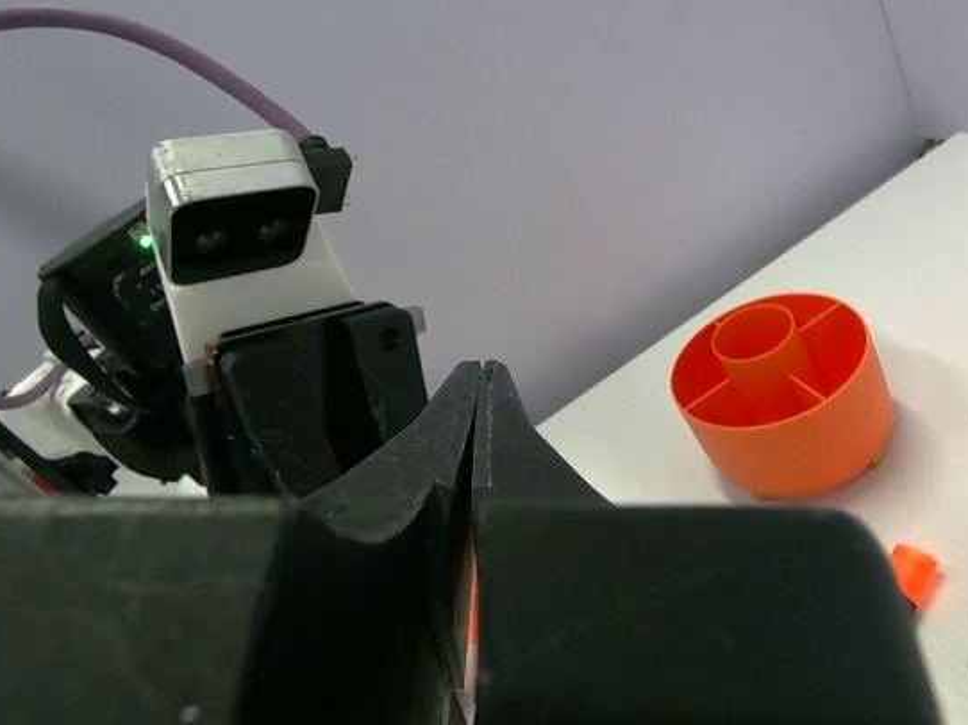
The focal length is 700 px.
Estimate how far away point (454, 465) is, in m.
0.090
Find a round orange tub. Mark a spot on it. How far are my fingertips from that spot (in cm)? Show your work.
Where the fingertips would meet: at (480, 381), depth ≈ 14.9 cm
Round orange tub: at (797, 440), depth ≈ 47.2 cm
Ahead = object depth − fingertip depth = 47.2 − 14.9 = 32.3 cm
Right of the fingertips ≈ 20.1 cm
Down from the fingertips ≈ 8.2 cm
Straight-line distance = √(ahead² + right² + down²) = √(32.3² + 20.1² + 8.2²) = 38.9 cm
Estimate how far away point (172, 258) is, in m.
0.202
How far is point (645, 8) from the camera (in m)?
0.713
